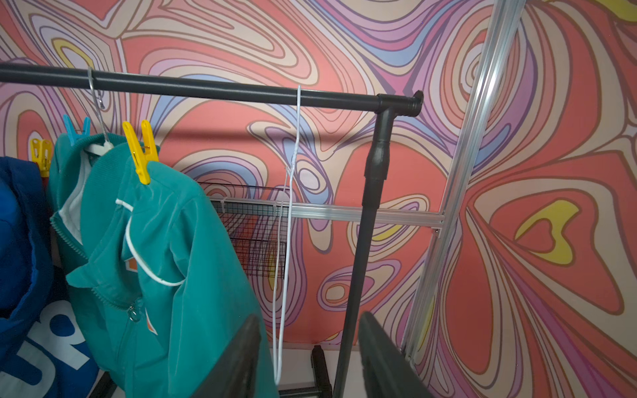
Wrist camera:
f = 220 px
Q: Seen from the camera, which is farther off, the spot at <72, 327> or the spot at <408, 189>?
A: the spot at <408, 189>
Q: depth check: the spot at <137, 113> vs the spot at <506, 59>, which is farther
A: the spot at <137, 113>
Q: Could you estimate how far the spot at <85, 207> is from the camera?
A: 0.235m
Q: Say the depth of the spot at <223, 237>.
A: 0.206m
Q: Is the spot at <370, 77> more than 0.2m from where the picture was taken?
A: yes
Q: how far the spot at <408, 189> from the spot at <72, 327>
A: 0.772m
